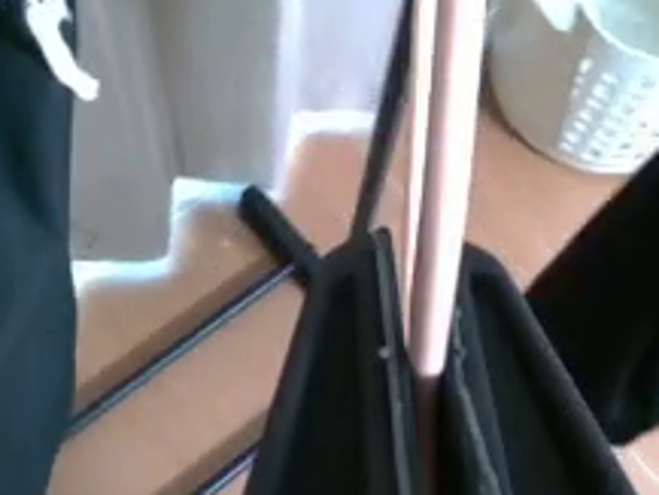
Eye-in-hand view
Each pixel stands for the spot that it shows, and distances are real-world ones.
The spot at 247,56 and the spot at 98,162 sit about 187 mm from each other.
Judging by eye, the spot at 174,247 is 1316 mm from the camera.
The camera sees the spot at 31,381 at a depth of 572 mm.
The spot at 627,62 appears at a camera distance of 1117 mm.
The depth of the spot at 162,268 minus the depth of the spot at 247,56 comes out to 262 mm.
